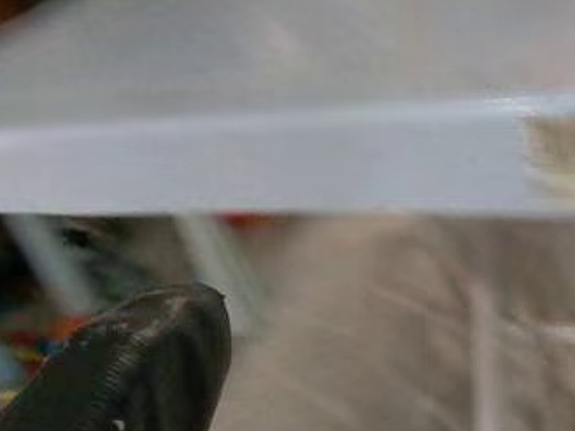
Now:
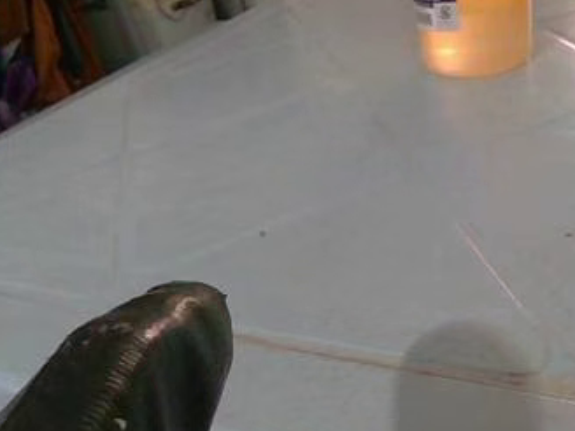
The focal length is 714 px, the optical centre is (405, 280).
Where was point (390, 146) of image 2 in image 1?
out of view
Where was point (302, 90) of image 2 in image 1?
out of view
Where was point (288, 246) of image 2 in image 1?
[221, 52]
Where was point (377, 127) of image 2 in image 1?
out of view
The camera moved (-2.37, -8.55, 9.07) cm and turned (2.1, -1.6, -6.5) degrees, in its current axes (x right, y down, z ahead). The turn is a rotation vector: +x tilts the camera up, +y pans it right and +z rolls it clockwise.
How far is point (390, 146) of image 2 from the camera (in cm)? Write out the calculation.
In image 1: out of view, so can't triangulate
Estimated depth ~ 27.9 cm
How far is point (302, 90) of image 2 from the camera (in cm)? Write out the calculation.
In image 1: out of view, so can't triangulate
Estimated depth ~ 35.5 cm
